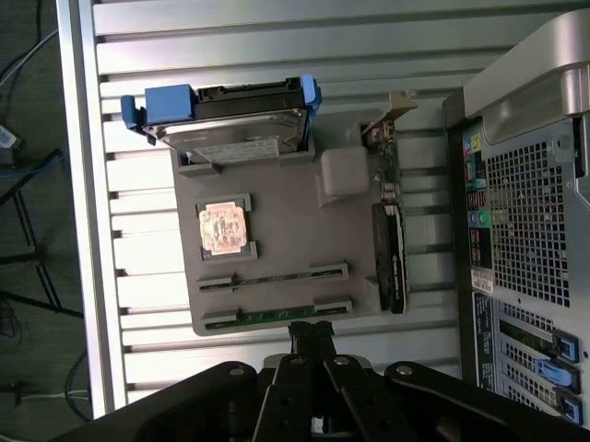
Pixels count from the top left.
- Report the depth value at the upright expansion card @ column 388, row 235. Answer in mm. Leave out the unit.
= 290
- So which is further, the hard drive @ column 226, row 125 or the square processor chip @ column 224, row 229?
= square processor chip
- Camera distance of the tray @ column 277, row 212, in mm? Leave out the unit.
= 359
- how much behind pixel column 240, row 150 is pixel column 137, row 395
Answer in mm. Leave out the unit.
= 85
- camera distance: pixel column 236, row 347 less than pixel column 231, row 145? Reply YES or NO.
= NO
